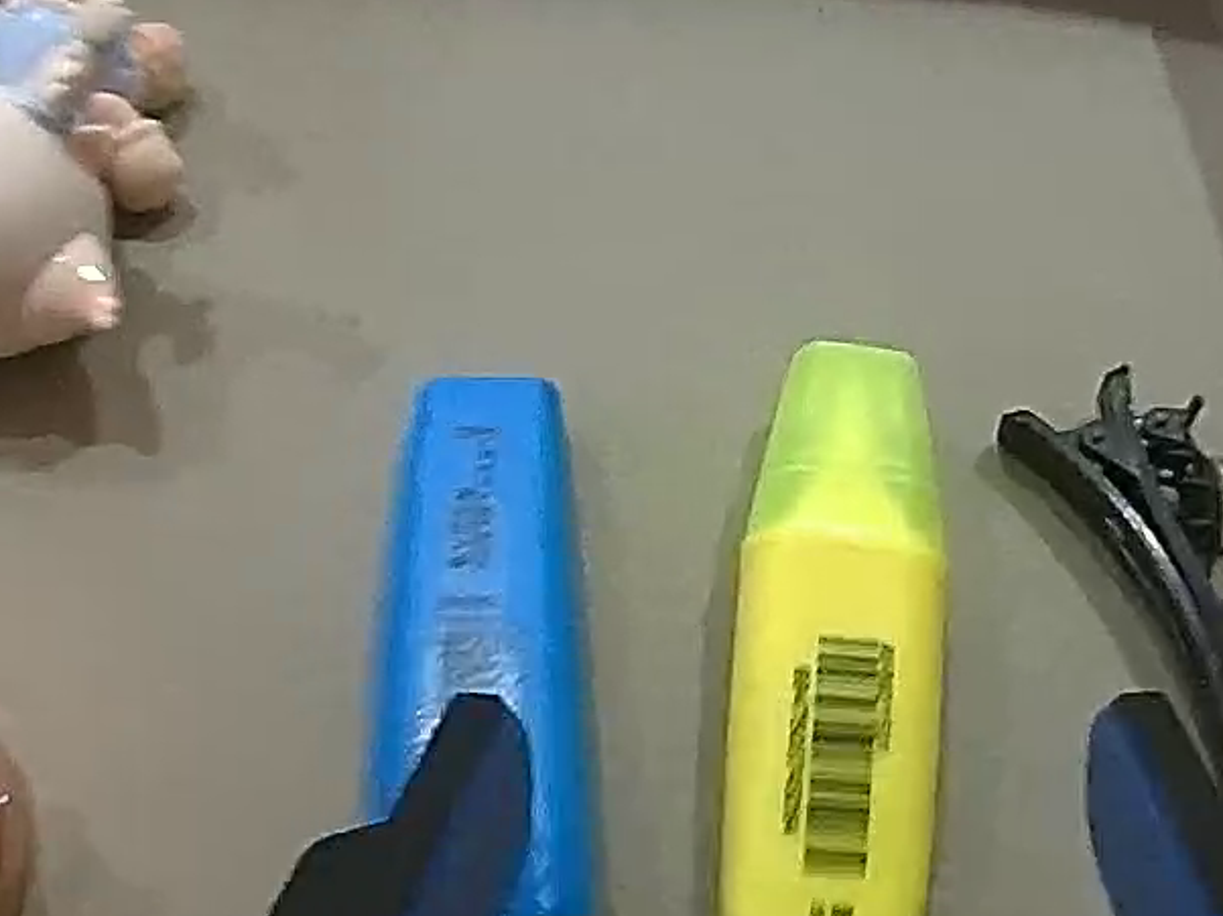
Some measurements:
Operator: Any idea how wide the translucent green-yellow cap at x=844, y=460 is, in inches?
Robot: 0.9 inches
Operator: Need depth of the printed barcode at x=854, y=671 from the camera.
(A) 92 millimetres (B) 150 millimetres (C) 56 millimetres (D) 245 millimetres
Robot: (B) 150 millimetres
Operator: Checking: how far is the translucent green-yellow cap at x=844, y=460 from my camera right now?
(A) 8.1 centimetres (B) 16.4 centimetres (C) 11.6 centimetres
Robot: (B) 16.4 centimetres
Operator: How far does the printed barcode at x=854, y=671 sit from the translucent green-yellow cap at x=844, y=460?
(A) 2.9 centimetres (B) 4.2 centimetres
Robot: (A) 2.9 centimetres
